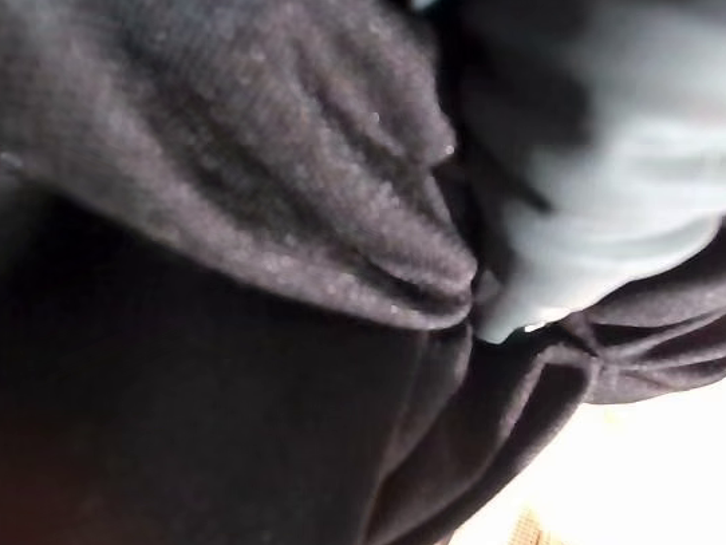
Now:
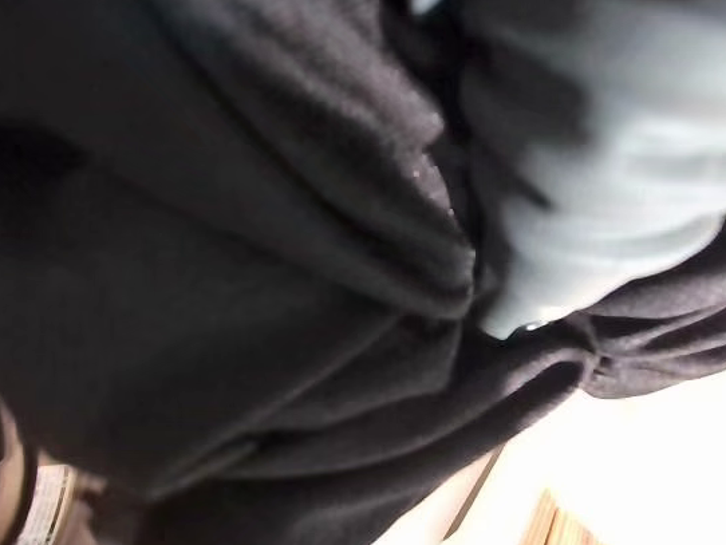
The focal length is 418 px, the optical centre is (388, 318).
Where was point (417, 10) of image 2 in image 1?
on the gripper
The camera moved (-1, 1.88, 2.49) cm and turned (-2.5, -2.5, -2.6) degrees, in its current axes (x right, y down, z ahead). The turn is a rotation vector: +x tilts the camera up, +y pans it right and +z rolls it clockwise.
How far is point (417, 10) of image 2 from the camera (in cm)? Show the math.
In image 1: it moves with the camera, so can't triangulate
Depth: about 6.4 cm
